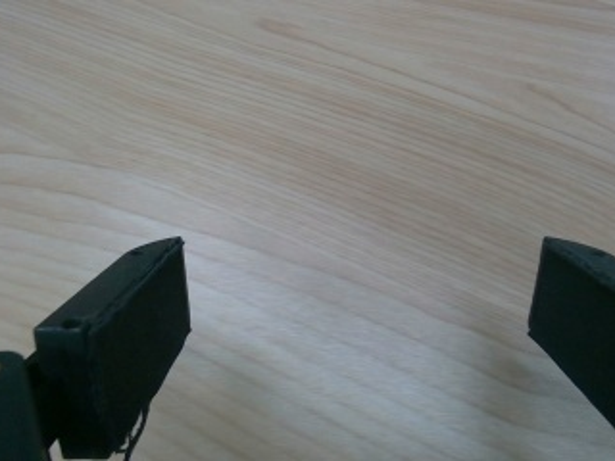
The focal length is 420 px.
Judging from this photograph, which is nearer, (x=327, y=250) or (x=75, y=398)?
(x=75, y=398)

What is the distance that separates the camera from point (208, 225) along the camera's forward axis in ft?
0.463

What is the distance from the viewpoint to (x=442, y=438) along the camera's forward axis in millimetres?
104

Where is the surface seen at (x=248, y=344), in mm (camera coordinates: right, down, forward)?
(-17, 33, 121)

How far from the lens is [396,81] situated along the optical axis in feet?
0.534

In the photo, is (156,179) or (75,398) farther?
(156,179)

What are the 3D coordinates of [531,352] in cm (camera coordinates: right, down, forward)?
(6.1, 3.3, 11.1)

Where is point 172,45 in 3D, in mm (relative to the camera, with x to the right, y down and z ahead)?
(-60, -83, 187)

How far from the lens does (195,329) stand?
125mm

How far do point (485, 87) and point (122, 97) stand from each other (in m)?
0.146

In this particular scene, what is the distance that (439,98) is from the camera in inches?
6.16

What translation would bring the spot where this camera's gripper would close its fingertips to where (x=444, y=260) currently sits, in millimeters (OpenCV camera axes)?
(29, 3, 15)

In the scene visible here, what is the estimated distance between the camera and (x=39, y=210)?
0.152 m

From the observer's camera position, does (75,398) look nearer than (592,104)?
Yes

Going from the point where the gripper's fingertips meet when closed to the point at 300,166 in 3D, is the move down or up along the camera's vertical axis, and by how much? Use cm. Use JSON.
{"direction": "up", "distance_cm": 2.9}

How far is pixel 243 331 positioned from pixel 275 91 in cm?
9.6

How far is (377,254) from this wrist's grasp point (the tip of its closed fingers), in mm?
20

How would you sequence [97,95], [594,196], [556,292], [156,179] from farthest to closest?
[97,95]
[156,179]
[594,196]
[556,292]

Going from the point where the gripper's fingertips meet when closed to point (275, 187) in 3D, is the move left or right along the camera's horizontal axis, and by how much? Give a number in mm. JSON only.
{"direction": "left", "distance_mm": 24}

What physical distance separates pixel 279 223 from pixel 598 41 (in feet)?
0.487

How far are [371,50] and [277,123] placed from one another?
0.053 m

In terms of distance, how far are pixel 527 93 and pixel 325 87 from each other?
0.252 ft

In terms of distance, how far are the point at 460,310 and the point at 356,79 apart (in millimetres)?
98

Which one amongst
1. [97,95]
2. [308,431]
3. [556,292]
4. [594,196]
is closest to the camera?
[556,292]

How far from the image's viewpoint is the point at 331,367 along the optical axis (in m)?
0.116

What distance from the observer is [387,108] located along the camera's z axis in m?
0.157

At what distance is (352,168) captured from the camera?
0.146 meters
